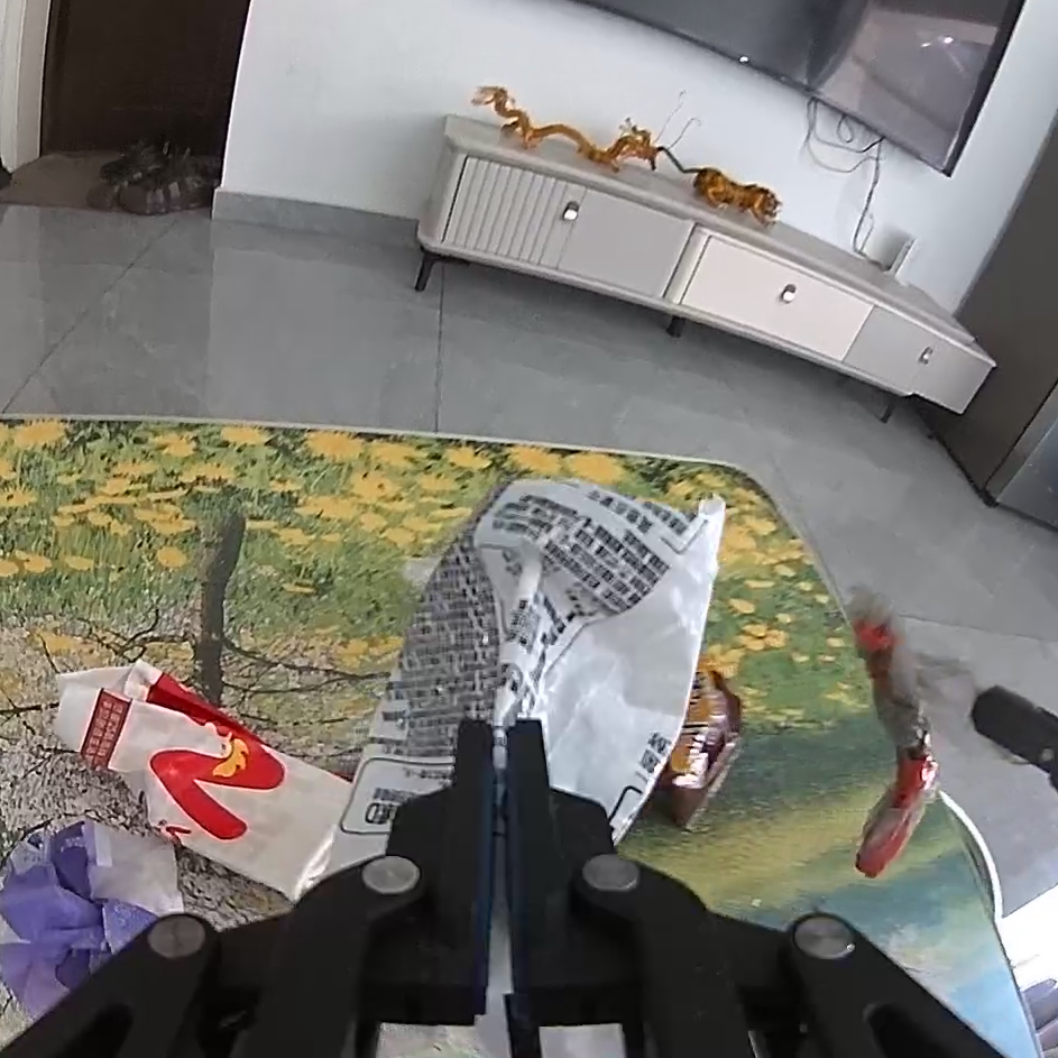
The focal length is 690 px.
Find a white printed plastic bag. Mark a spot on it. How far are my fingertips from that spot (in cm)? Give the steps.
Where the fingertips would meet: pixel (500, 737), depth ~ 13.1 cm
White printed plastic bag: pixel (563, 608), depth ~ 13.7 cm
Forward = object depth - fingertip depth = 13.7 - 13.1 = 0.6 cm
Right of the fingertips ~ 1.3 cm
Down from the fingertips ~ -2.5 cm
Total distance = sqrt(forward**2 + right**2 + down**2) = sqrt(0.6**2 + 1.3**2 + (-2.5)**2) = 2.9 cm
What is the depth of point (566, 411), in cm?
139.4
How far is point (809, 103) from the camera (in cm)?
148.5
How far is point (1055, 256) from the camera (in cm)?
149.8
